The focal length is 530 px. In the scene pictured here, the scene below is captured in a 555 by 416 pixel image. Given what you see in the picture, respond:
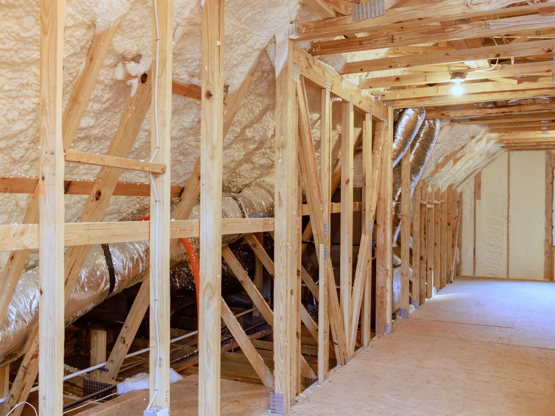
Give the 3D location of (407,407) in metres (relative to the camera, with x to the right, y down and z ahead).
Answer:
(0.83, 1.27, 3.37)

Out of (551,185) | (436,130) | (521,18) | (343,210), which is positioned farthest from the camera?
(551,185)

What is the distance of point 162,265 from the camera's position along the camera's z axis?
208cm

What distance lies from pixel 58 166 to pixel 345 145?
2.91 m

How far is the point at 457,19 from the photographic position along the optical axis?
11.0ft

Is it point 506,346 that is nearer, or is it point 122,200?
point 122,200

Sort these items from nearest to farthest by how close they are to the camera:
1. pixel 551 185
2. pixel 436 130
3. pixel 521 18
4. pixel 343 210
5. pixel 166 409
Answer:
1. pixel 166 409
2. pixel 521 18
3. pixel 343 210
4. pixel 436 130
5. pixel 551 185

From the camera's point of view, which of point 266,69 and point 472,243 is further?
point 472,243

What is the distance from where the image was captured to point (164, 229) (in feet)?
6.79

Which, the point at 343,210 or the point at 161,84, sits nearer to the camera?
the point at 161,84

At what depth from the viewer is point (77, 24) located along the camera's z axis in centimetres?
220

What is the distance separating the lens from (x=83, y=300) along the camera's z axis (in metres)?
3.09

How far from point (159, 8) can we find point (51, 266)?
1092mm

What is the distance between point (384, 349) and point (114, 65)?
3436mm

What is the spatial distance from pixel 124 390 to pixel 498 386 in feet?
8.60

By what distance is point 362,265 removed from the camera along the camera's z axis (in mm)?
4597

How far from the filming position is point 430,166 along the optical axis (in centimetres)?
739

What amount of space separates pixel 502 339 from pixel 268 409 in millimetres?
2975

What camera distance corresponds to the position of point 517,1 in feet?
8.46

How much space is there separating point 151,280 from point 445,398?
2.42 metres

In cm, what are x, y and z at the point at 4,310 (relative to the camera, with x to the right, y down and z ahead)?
(-131, 49, 252)

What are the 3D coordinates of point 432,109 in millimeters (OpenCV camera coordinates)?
(1794, -1141, 6147)

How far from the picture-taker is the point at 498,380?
3.96 meters
